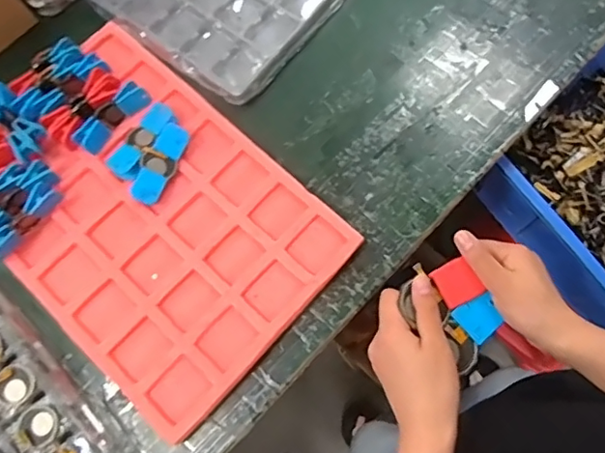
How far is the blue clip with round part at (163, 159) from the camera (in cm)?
71.8
